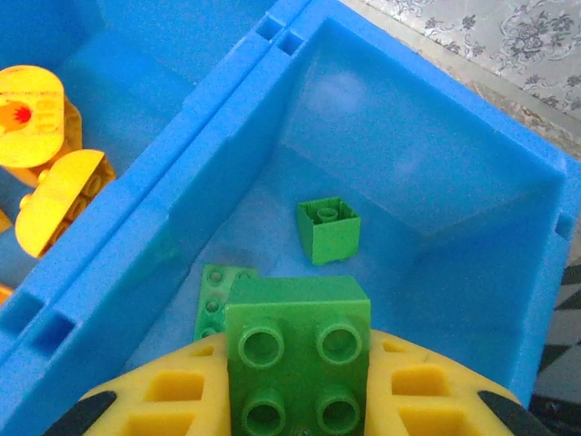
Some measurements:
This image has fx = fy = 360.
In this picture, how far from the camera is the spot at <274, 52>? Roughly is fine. About 14 cm.
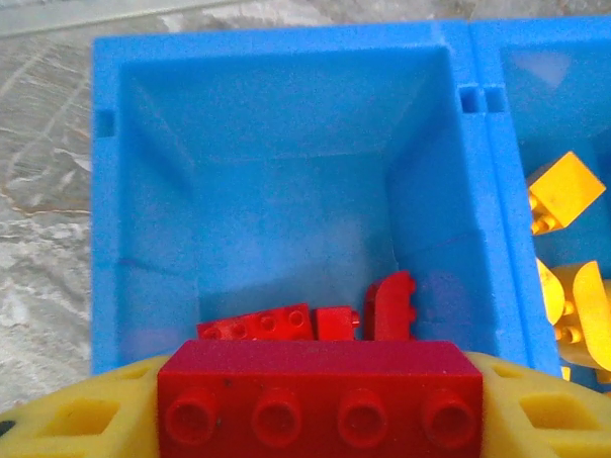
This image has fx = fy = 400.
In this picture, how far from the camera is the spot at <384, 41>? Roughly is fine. About 16 cm.
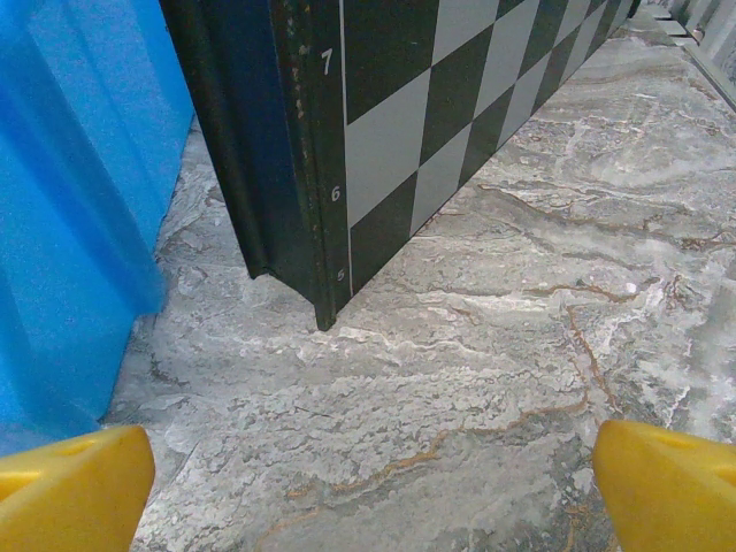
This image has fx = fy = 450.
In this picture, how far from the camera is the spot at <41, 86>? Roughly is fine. About 11 cm.
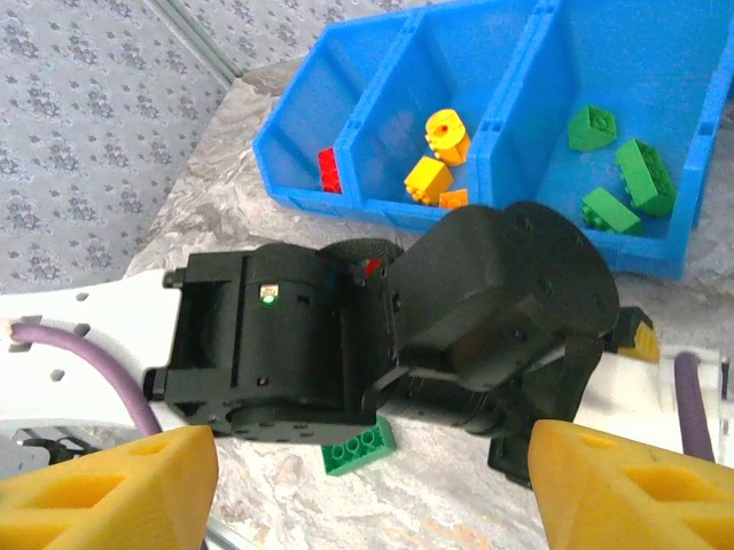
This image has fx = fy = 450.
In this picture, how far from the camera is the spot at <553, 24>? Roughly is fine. About 39 cm.
